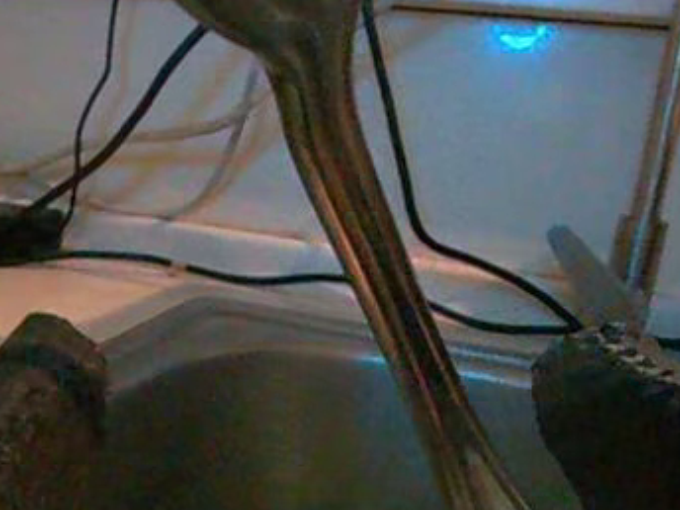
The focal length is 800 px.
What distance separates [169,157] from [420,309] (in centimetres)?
48.2

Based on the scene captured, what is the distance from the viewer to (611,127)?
19.01 inches

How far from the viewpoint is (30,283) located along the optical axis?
19.90 inches

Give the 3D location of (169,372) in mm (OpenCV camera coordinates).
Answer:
(-88, 60, 400)

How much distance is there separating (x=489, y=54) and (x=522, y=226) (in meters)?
0.11

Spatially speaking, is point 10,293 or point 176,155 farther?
point 176,155

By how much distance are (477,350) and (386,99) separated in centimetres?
15.4

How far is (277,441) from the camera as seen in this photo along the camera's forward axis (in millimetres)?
448

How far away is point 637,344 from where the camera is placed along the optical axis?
93 mm

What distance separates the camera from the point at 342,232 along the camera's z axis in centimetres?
9.9

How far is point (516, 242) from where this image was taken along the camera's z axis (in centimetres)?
50.8

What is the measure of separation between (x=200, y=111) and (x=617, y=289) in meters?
0.29

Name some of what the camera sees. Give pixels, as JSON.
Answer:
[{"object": "metal spoon", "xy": [309, 129]}]

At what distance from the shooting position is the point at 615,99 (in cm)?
48.1

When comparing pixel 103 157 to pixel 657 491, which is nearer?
pixel 657 491

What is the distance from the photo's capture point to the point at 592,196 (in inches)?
19.31

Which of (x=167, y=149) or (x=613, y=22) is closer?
(x=613, y=22)

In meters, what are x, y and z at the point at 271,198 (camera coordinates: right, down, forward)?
(-0.049, -0.039, 0.555)
